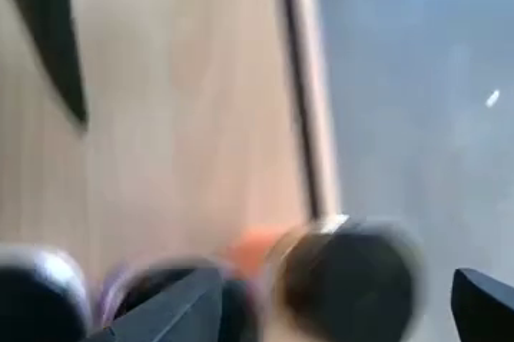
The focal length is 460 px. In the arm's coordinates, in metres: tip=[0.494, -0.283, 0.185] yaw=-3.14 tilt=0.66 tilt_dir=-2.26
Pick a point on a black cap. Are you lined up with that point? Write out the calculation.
Black cap: pixel (348, 276)
Where the gripper would land if lowered straight down: (193, 275)
Error right in the image ≈ 0.022 m
Error up in the image ≈ 0.001 m
Image right, in the arm's axes = (cos(yaw), sin(yaw)) = (cos(-3.14), sin(-3.14)) = (-1.000, -0.002)
Image up, in the arm's axes = (-sin(yaw), cos(yaw)) = (0.002, -1.000)
Move = error right × image right + error up × image up = 0.022 × (-1.000, -0.002) + 0.001 × (0.002, -1.000) = (-0.022, -0.001) m
Goal = tip + move = (0.494, -0.283) + (-0.022, -0.001) = (0.472, -0.284) m
Length of the move = √((-0.022)² + (-0.001)²) = 0.022 m
Lined up (within 0.02 m)? 0.022 ≥ 0.02, so no
